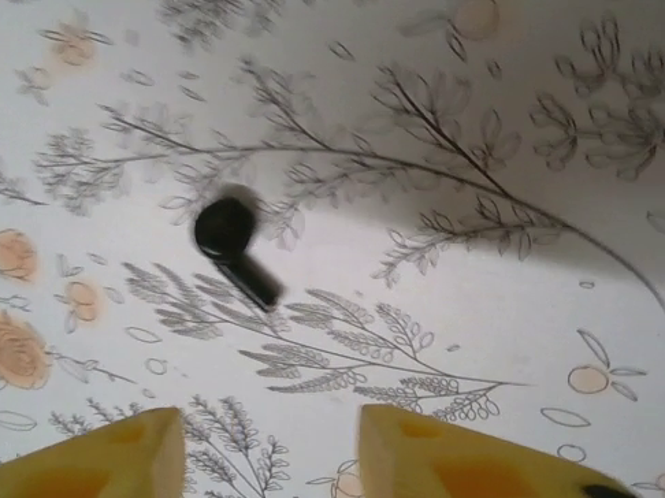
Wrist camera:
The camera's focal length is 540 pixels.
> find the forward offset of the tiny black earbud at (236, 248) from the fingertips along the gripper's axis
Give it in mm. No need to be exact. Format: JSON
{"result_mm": 50}
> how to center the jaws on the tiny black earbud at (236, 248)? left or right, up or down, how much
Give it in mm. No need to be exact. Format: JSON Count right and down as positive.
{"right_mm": -8, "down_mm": -10}
